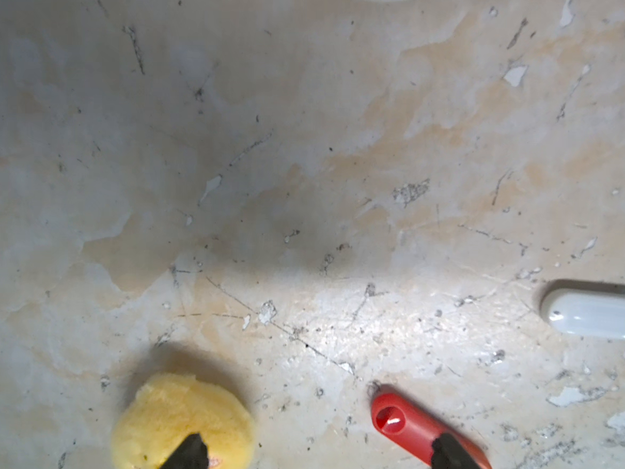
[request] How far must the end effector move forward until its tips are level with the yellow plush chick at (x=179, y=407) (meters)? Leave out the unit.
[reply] 0.040
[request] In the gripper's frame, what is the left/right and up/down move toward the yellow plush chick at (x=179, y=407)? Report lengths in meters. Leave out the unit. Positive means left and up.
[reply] [+0.062, -0.032]
